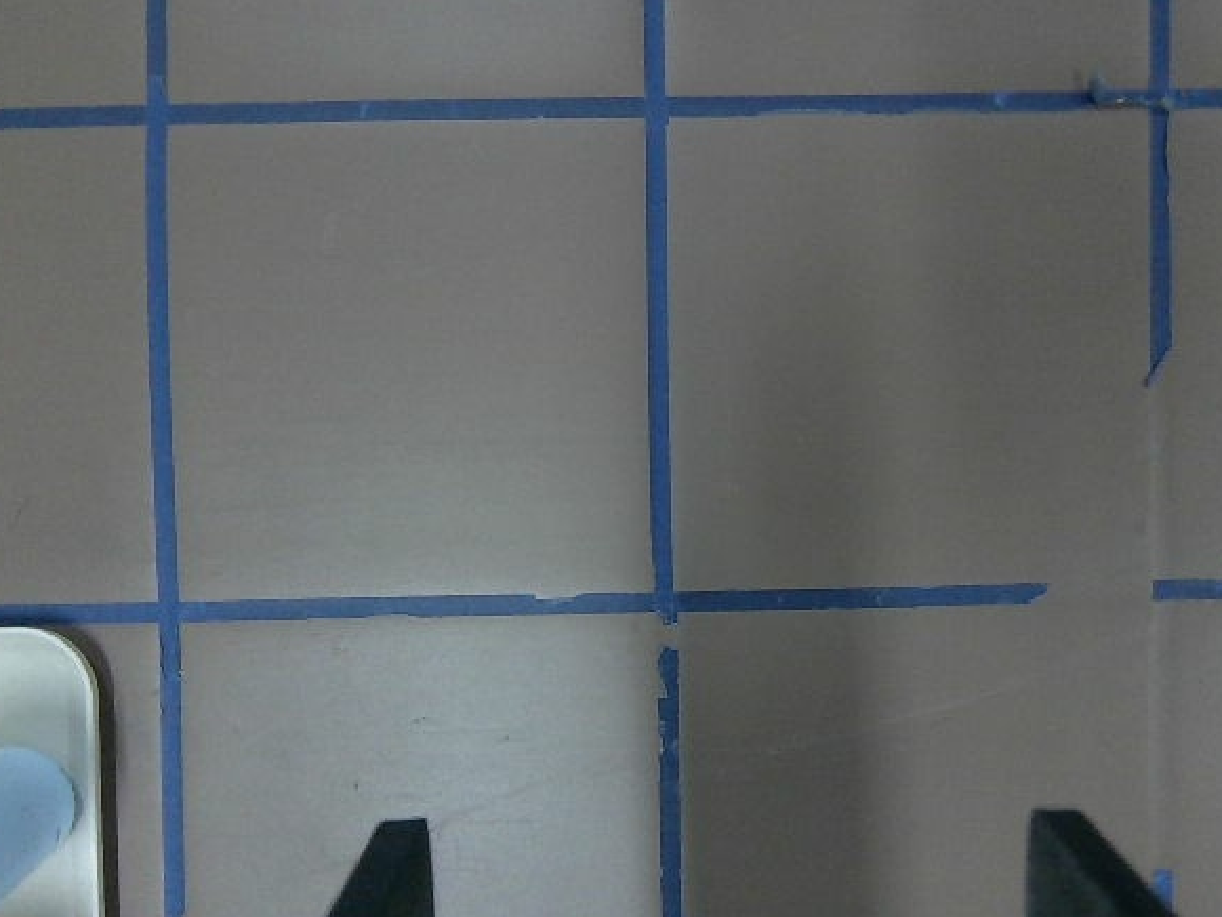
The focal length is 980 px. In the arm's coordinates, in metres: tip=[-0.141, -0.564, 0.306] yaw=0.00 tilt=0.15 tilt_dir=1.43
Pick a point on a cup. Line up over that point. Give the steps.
Cup: pixel (24, 806)
Where the gripper would land: (668, 625)
Offset right in the picture ≈ -0.286 m
Offset up in the picture ≈ -0.070 m
Picture right, in the arm's axes = (cos(yaw), sin(yaw)) = (cos(0.00), sin(0.00)) = (1.000, 0.000)
Picture up, in the arm's axes = (-sin(yaw), cos(yaw)) = (0.000, 1.000)
Move = offset right * picture right + offset up * picture up = -0.286 * (1.000, 0.000) + (-0.070) * (0.000, 1.000) = (-0.286, -0.070) m
Target = tip + move = (-0.141, -0.564) + (-0.286, -0.070) = (-0.427, -0.634) m
Distance to move = sqrt((-0.286)^2 + (-0.070)^2) = 0.294 m
Lined up to begin with (within 0.02 m)? 0.294 >= 0.02, so no
